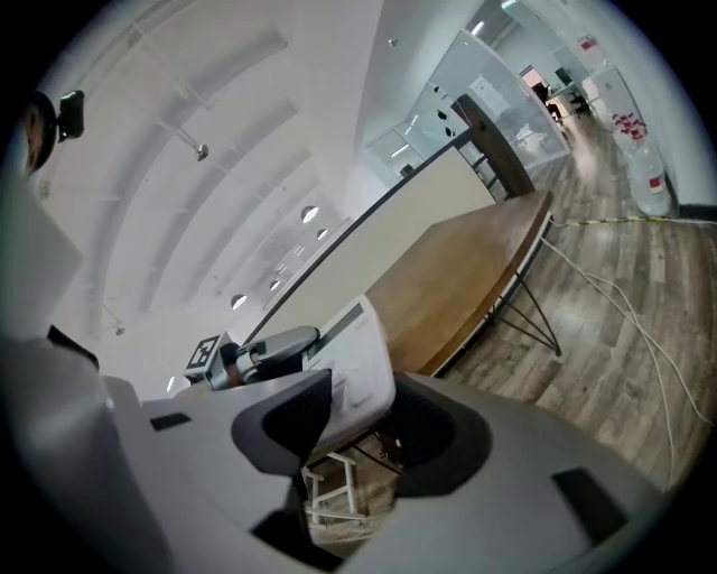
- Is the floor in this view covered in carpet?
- No, it's wood-look planks.
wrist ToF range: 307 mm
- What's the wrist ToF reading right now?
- The wrist ToF reads 307 mm.
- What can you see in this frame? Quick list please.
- A wooden tabletop, a white object between the gripper fingers, another robot gripper with a black-and-white marker tag, large clear bottles, white cables, a glass partition and ceiling lights.
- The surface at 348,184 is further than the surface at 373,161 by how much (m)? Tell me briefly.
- In this image, the surface at 348,184 is behind the surface at 373,161 by roughly 0.83m.
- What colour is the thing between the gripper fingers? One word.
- White
